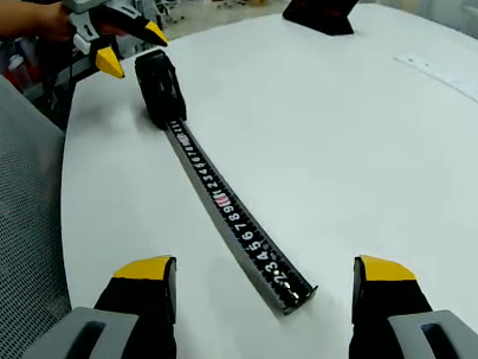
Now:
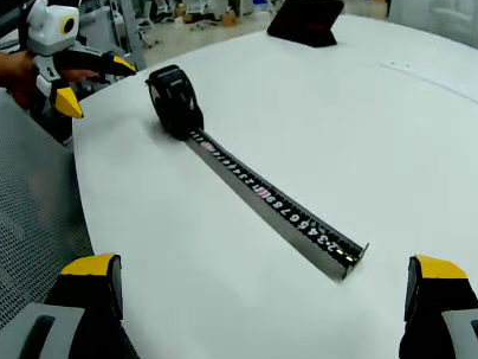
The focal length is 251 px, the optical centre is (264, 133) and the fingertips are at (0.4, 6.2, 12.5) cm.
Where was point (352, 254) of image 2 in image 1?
[300, 291]
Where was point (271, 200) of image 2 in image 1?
[229, 211]
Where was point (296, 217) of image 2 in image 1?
[249, 235]
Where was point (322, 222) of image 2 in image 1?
[275, 246]
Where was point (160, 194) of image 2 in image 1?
[127, 187]
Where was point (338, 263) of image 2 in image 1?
[280, 299]
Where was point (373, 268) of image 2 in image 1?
[322, 309]
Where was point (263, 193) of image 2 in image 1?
[222, 201]
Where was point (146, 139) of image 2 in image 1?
[130, 124]
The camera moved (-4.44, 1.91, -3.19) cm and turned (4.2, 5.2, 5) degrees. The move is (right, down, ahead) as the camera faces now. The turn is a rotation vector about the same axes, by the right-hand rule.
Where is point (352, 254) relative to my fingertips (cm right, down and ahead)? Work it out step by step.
In image 1: (300, 291)
Lens distortion: too large to triangulate
Depth by eye ~ 15.7 cm
Right of the camera ~ 6.3 cm
Down from the camera ~ 8.6 cm
Offset = (right, down, depth) - fingertips = (6.3, 8.6, 15.7) - (0.4, 6.2, 12.5) = (5.9, 2.4, 3.2) cm
Between the fingers? no
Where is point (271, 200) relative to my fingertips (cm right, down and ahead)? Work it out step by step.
In image 1: (229, 211)
Lens distortion: small
Corrected for the turn = (229, 211) rotated by (-4.2, -5.2, -5) degrees = (212, 237)
Parallax in x = 212 - 271 = -59 px
Pixels from centre = 212 - 264 = -52 px
Depth = (focal length * move right - pixels from centre * move ahead) / parallax = (251 * (-4.44) - (-52) * (-3.19)) / (-59) = (-1114.44 - 165.88) / (-59) = -1280.32 / (-59) = 21.7 cm
Right of the camera ~ 0.6 cm
Down from the camera ~ 6.0 cm
Offset = (right, down, depth) - fingertips = (0.6, 6.0, 21.7) - (0.4, 6.2, 12.5) = (0.2, -0.2, 9.2) cm
Between the fingers? no
